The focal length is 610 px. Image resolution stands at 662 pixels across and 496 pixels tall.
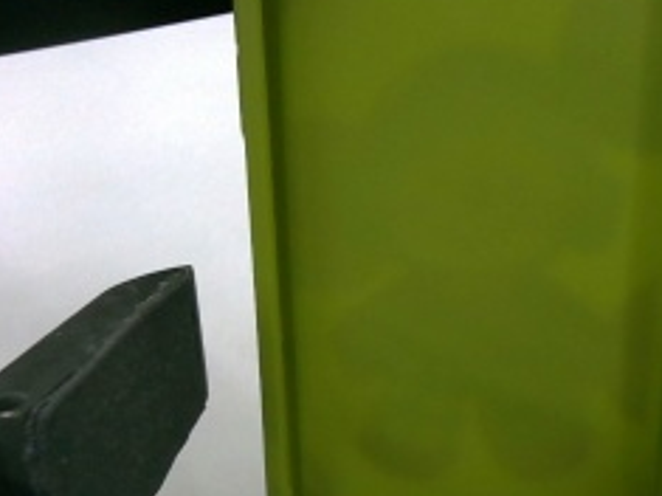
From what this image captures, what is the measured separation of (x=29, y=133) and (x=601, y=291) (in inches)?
13.45

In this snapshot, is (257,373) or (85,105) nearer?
(257,373)

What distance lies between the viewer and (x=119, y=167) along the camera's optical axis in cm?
32.2

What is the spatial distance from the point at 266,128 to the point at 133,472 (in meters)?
0.046

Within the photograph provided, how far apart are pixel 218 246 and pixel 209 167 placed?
0.233 ft

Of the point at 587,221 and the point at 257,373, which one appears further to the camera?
the point at 257,373

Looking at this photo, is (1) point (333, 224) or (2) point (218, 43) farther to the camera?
(2) point (218, 43)

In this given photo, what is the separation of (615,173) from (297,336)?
0.173ft

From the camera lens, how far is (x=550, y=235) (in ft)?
0.283

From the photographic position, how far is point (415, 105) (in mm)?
99

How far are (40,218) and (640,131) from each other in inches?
10.38

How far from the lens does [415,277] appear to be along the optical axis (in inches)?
3.56

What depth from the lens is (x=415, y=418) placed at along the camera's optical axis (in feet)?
0.310

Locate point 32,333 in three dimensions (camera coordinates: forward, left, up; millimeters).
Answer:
(226, 100, -29)

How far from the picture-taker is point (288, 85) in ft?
0.336

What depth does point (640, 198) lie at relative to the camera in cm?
8.3

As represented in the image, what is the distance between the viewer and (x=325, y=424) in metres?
0.097

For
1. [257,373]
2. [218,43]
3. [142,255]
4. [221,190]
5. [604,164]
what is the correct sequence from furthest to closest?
[218,43]
[221,190]
[142,255]
[257,373]
[604,164]

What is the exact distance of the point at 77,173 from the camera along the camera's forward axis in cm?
31.8

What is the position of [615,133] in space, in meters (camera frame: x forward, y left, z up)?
(0.082, -0.040, 0.016)

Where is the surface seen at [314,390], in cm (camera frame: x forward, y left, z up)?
(9.6, 0.2, -2.2)

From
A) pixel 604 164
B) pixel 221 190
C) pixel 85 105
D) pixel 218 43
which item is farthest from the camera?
pixel 218 43
